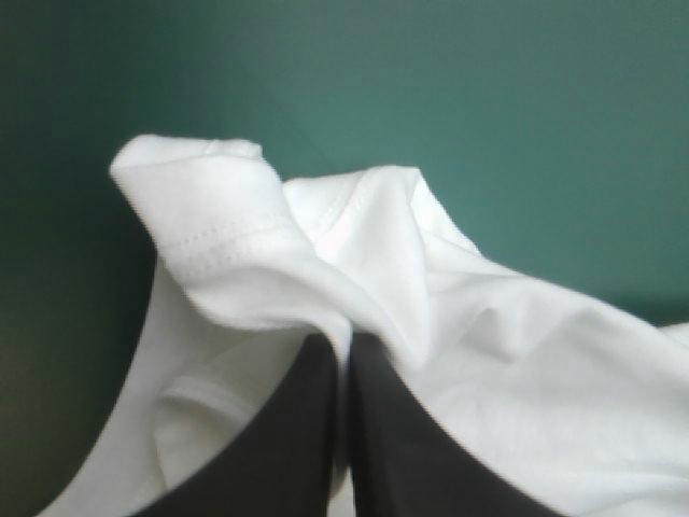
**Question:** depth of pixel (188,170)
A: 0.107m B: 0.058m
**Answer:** A

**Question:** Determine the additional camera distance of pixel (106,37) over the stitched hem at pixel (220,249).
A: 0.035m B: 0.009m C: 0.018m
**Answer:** A

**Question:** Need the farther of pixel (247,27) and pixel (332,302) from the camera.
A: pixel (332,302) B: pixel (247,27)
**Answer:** B

